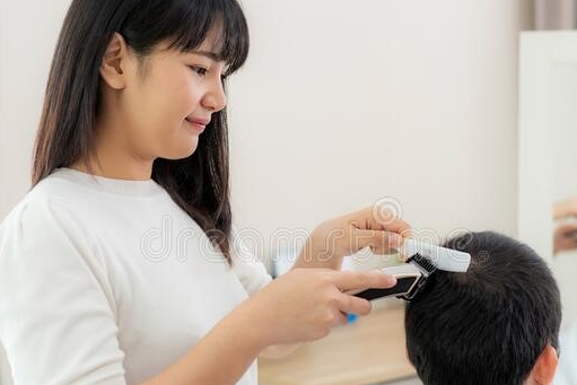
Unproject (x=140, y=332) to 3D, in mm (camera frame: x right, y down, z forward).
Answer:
(-175, 166, 1070)

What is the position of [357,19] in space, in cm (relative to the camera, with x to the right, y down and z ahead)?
(22, -54, 286)

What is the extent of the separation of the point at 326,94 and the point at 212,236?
158cm

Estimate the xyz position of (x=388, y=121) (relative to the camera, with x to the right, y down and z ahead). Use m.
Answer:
(0.33, -0.23, 2.98)

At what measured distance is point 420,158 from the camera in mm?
3092

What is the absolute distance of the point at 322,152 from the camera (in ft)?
9.20

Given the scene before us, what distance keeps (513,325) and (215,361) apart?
409 millimetres

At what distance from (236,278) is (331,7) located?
165cm

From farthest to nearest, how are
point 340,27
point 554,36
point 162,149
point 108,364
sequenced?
point 340,27, point 554,36, point 162,149, point 108,364

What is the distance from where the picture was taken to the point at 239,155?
103 inches

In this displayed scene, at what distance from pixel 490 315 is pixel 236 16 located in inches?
19.7

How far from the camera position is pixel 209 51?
113 centimetres

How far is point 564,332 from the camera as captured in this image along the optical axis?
2.46 meters

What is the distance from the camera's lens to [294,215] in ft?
8.99

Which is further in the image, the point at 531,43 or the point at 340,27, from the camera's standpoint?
the point at 340,27

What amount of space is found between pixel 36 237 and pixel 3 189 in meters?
1.22

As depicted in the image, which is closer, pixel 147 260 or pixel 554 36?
pixel 147 260

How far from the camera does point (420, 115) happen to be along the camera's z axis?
10.1ft

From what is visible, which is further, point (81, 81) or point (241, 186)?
point (241, 186)

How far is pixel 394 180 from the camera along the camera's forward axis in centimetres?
301

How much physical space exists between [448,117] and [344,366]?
1213 mm

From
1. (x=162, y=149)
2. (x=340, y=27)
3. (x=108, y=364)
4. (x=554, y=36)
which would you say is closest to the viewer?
(x=108, y=364)

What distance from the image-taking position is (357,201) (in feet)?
9.54
